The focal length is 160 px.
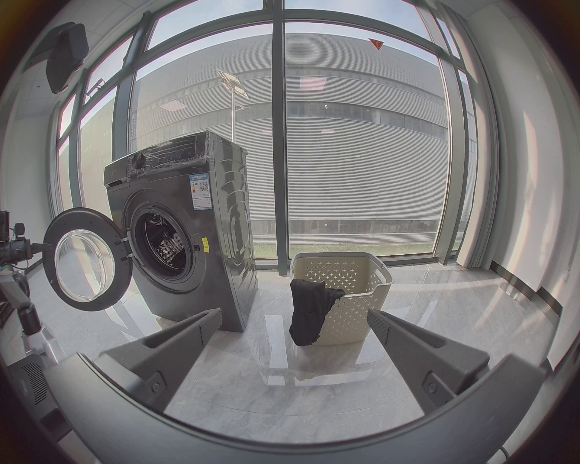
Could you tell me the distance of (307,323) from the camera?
0.46 metres

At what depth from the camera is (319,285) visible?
1.545 ft

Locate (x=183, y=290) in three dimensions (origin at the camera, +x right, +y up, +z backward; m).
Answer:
(-0.464, -0.256, -0.576)

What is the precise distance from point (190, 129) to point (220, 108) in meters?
0.28

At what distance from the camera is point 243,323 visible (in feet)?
2.12

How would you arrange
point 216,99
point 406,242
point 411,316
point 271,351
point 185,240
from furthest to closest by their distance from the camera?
point 406,242, point 216,99, point 411,316, point 271,351, point 185,240

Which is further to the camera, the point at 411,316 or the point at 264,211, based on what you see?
the point at 264,211

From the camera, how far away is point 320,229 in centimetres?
114.3

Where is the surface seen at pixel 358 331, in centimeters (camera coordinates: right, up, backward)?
(28.6, -42.0, -55.8)

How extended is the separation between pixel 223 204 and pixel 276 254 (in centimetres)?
74.8

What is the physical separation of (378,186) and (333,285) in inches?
30.47

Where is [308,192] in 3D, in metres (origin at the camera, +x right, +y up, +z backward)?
(0.123, 0.270, -1.051)

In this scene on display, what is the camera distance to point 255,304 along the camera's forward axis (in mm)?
857

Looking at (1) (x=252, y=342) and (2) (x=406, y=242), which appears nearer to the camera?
(1) (x=252, y=342)

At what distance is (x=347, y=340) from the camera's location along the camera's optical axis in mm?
580

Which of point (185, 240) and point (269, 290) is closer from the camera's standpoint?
point (185, 240)

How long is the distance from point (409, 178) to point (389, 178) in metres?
0.19

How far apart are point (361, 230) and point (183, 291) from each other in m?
1.19

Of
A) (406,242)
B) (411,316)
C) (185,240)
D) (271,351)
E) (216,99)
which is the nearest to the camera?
(185,240)

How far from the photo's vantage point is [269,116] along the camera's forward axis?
893 mm

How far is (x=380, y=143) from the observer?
914 millimetres

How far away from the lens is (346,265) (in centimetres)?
72.0

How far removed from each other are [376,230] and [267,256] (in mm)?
882
